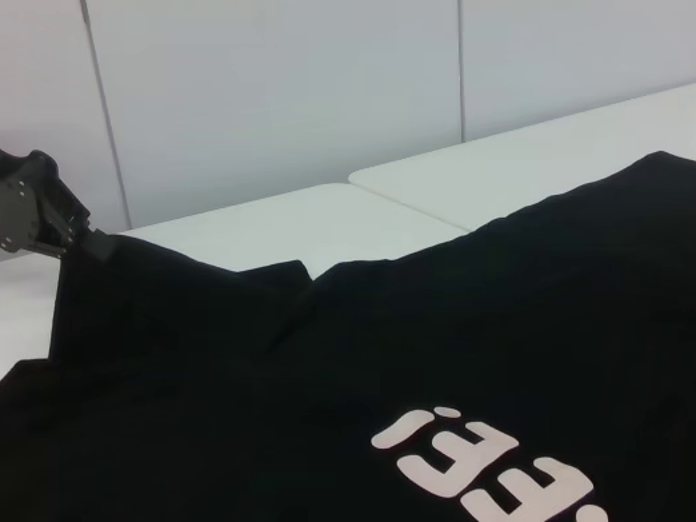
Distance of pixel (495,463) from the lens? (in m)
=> 0.380m
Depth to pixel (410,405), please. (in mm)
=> 431mm
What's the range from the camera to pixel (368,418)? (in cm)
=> 42.4cm
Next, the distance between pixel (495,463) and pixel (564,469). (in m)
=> 0.031m
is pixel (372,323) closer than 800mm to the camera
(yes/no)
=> yes
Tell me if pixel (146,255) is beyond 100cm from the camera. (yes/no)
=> no
